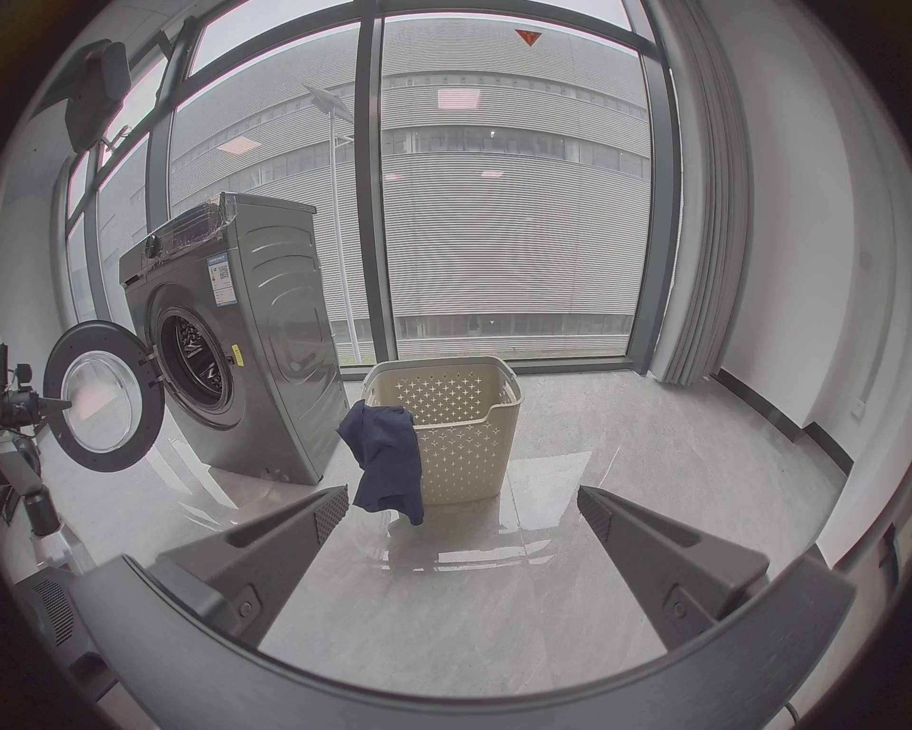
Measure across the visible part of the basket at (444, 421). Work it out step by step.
Physical size: about 42.6 cm
Edges: (438, 357), (453, 504)
Size in the image = sqrt((453 - 438)^2 + (504 - 357)^2) = 148 px
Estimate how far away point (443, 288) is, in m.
1.198
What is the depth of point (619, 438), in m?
0.850
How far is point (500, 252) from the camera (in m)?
1.126
